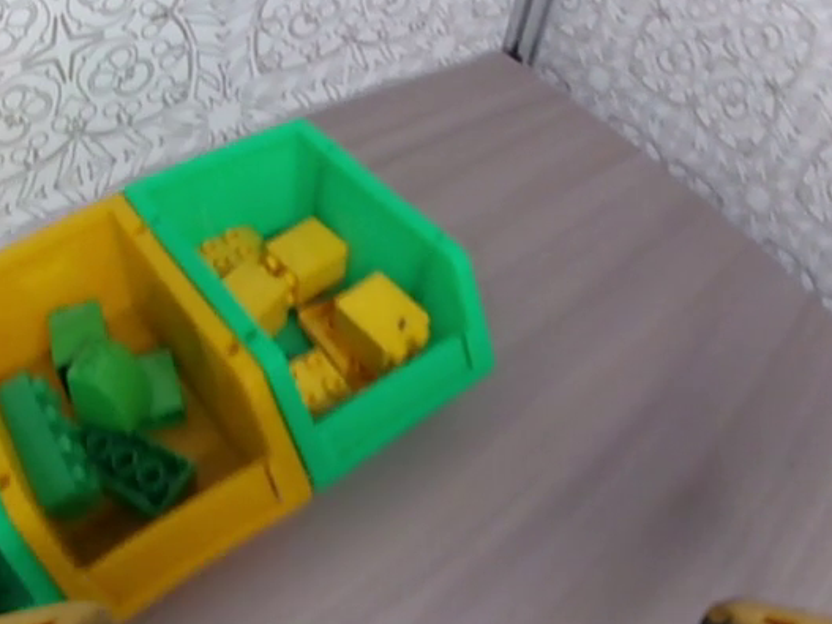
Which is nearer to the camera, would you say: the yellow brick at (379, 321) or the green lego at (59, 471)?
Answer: the green lego
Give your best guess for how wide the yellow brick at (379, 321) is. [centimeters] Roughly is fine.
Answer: 5 centimeters
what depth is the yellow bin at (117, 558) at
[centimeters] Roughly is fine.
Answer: 24 centimeters
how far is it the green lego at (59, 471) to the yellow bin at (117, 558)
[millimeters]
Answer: 45 millimeters
